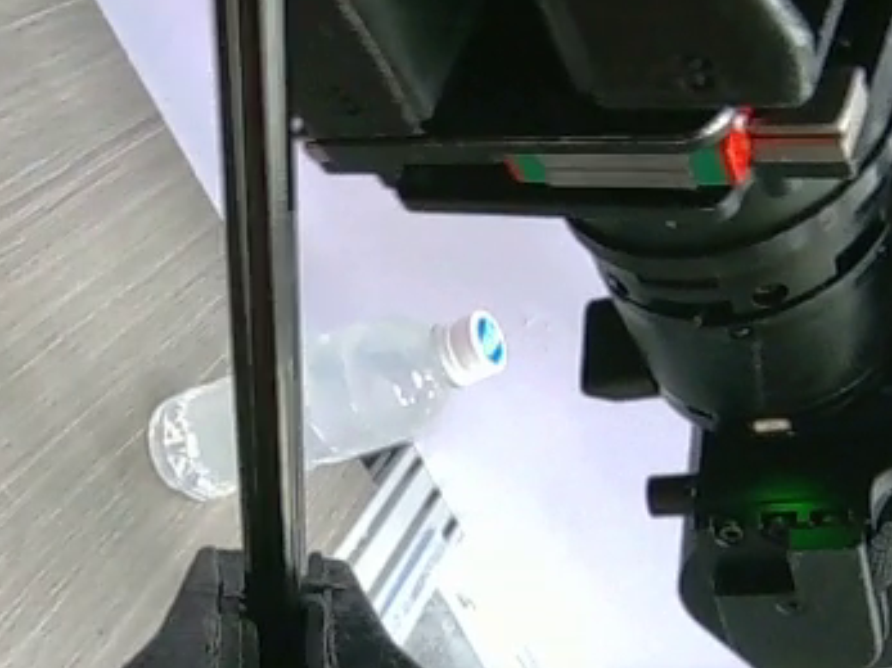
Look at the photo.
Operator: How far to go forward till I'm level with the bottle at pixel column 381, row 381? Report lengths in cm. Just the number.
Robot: 26
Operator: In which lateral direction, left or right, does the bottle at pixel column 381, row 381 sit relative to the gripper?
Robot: right
